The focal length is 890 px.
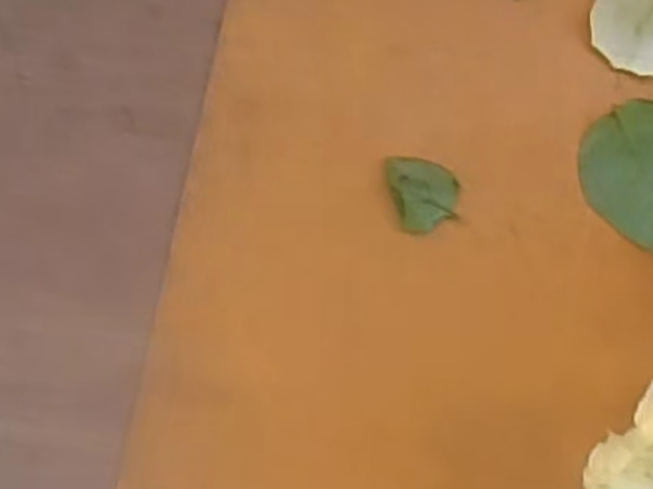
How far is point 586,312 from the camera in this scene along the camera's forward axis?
1.114 ft

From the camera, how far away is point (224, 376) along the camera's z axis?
0.335 metres

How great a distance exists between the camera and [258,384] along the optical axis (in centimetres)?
33.6

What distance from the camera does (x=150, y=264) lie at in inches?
13.08

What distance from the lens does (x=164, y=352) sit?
33.4 cm

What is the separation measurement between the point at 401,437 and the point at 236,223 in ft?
0.341

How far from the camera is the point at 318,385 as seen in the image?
0.338 m

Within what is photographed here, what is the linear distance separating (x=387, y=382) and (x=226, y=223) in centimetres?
8.7

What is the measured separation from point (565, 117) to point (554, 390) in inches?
4.07

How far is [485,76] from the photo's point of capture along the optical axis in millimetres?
337

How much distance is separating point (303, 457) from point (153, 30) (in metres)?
0.169

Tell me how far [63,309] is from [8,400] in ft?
0.136

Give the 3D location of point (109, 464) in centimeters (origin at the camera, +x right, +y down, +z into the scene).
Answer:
(-8.4, 8.5, 33.5)

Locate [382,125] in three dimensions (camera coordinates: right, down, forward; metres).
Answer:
(0.021, -0.044, 0.334)

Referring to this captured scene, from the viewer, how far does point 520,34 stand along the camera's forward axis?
337 mm

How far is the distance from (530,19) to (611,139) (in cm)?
5.3

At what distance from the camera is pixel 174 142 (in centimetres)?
33.1

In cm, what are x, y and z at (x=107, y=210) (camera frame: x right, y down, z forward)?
(-8.1, -1.2, 33.3)
